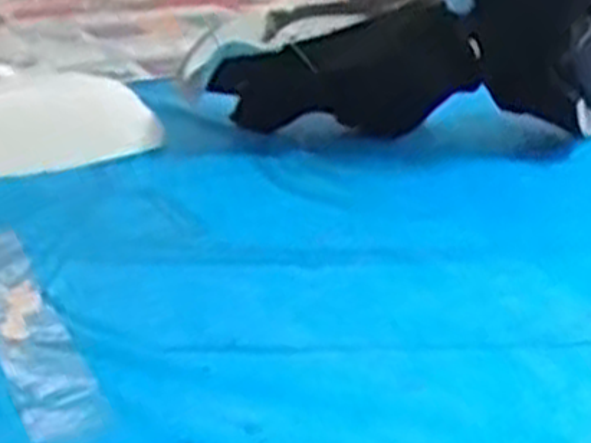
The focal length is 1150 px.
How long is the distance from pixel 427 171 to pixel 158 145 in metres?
0.287

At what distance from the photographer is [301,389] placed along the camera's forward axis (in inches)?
25.96

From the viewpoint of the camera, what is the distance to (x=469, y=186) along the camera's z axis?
98.3 centimetres

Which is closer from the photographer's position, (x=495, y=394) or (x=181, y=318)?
(x=495, y=394)

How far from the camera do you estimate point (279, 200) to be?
980 mm

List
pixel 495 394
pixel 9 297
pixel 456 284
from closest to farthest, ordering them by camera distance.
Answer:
pixel 495 394
pixel 456 284
pixel 9 297

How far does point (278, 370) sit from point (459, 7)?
1.509ft

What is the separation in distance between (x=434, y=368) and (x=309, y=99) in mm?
483

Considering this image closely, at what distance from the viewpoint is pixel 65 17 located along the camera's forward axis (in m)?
1.781

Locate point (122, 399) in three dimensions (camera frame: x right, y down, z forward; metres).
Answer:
(-0.098, 0.102, 0.673)

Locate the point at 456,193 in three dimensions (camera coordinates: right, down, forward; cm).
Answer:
(13.6, -2.4, 96.7)

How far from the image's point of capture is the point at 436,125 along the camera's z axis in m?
1.090

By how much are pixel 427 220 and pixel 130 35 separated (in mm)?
911

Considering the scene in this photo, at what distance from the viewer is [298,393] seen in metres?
0.656

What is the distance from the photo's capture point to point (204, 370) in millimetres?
689

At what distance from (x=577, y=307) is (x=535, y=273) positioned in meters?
0.056

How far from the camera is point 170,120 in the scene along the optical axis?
1.167m

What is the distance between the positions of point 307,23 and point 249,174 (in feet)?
0.558

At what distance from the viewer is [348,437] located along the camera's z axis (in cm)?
60.0

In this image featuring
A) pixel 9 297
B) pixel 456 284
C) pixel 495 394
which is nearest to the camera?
pixel 495 394

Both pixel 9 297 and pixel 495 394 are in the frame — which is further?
pixel 9 297

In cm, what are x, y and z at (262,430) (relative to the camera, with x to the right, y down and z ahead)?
(-1.7, 11.2, 61.6)
